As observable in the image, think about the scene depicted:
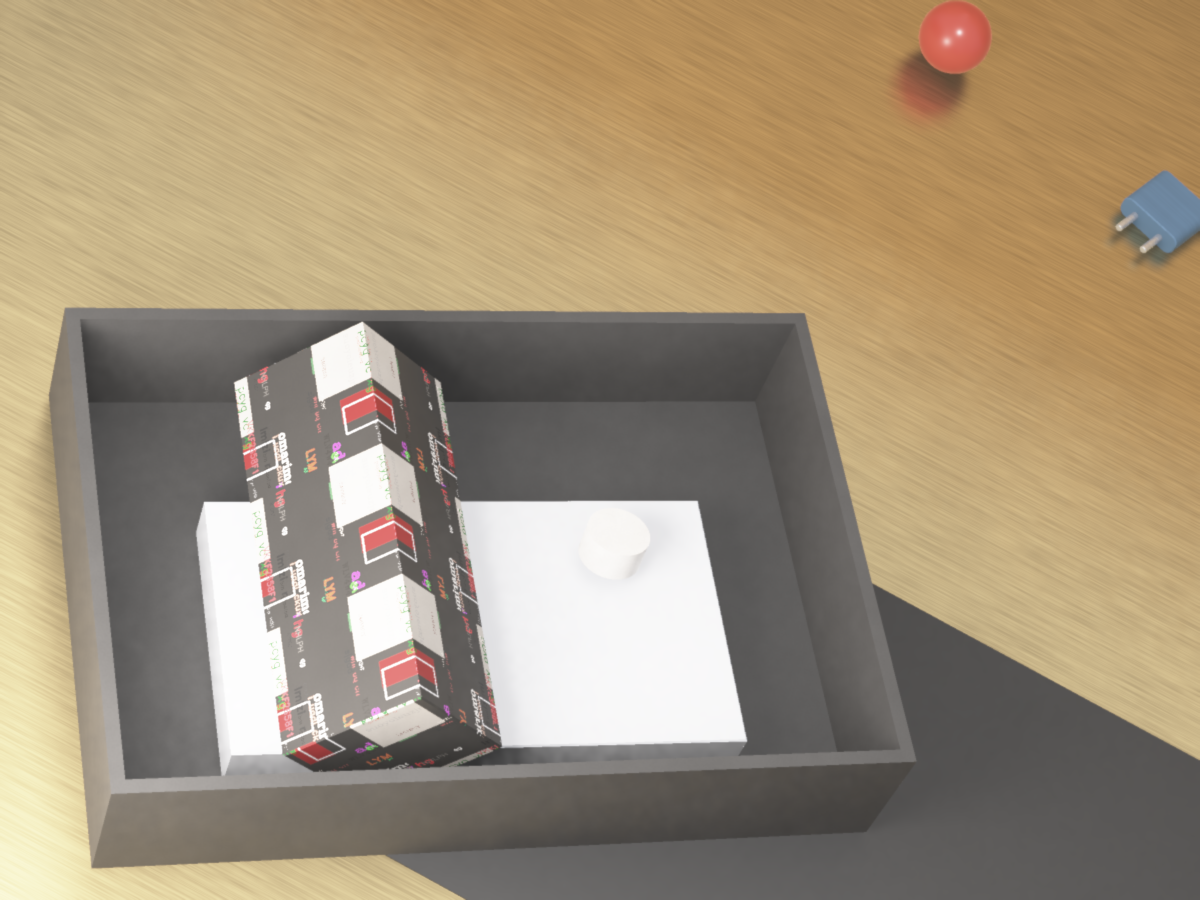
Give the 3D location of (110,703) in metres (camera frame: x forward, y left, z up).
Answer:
(1.353, 0.217, -0.112)

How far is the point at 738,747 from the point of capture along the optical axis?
4.861ft

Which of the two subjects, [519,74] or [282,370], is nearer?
[282,370]

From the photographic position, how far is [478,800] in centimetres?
139.8

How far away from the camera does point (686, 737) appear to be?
57.83 inches

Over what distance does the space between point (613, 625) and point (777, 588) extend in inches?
4.43

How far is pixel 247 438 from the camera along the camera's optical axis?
1471 mm

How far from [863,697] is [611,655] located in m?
0.12

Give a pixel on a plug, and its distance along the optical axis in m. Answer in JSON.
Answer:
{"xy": [1162, 212], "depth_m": 1.768}

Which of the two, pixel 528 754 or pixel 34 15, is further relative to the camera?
pixel 34 15

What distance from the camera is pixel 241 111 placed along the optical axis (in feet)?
5.43

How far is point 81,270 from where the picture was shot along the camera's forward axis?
5.157ft

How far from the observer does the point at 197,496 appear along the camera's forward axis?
1509 millimetres

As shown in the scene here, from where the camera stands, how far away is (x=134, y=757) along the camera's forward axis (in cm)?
142.2

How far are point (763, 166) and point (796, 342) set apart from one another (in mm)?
191

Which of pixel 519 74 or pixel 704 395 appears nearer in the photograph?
pixel 704 395

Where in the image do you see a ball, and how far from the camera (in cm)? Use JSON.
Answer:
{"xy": [955, 36], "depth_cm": 177.4}

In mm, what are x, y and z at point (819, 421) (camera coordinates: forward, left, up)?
(1541, -111, 14)

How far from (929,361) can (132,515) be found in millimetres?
458
